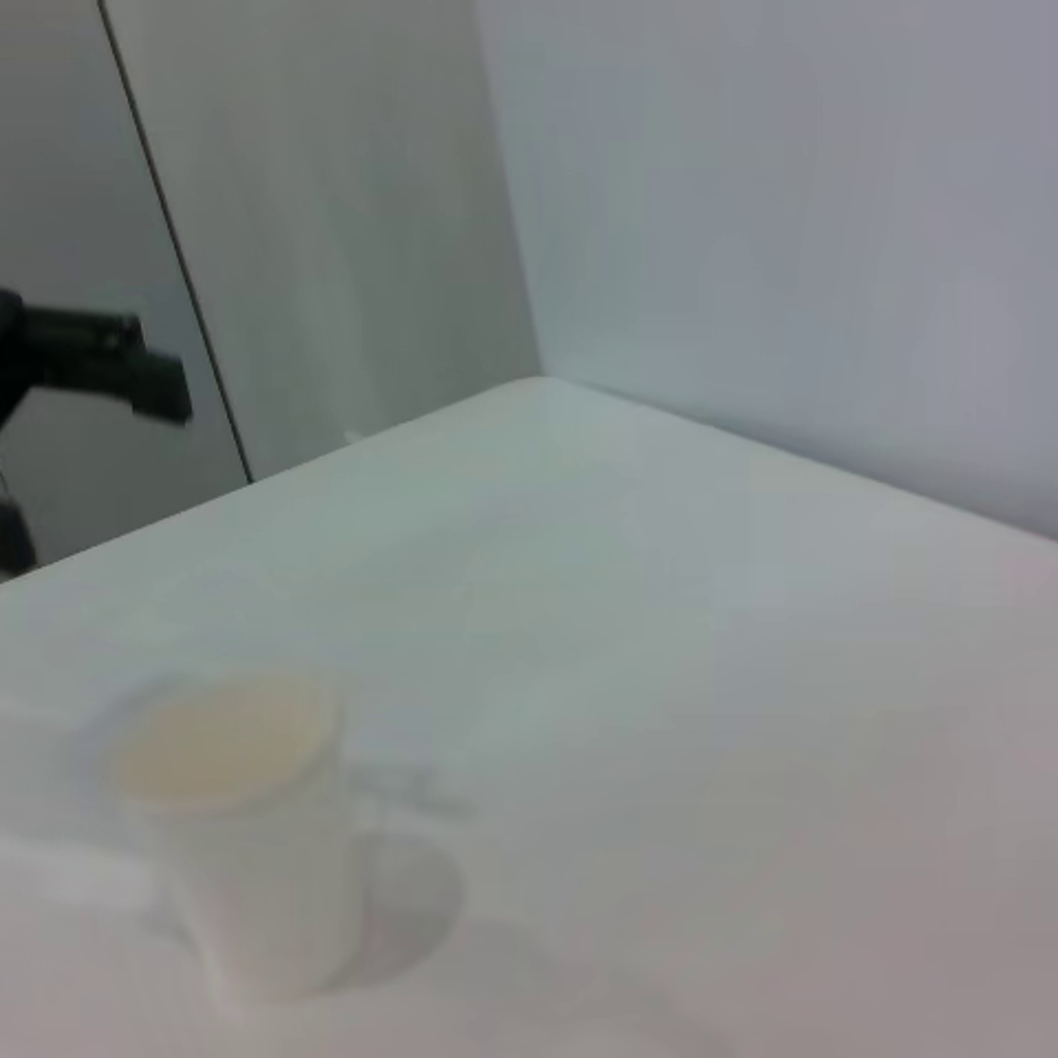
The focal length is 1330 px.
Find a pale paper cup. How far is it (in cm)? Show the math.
Position in the image: (285, 838)
Endpoints: (221, 684), (260, 1001)
Size in the image = √((260 − 221)² + (1001 − 684)²) = 319 px
Physical size ≈ 10.0 cm
Depth = focal length × physical size / size in the image = 1330 × 10.0 / 319 = 41.7 cm
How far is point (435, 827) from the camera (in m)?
0.47
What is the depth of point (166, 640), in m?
0.65
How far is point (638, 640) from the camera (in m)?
0.56
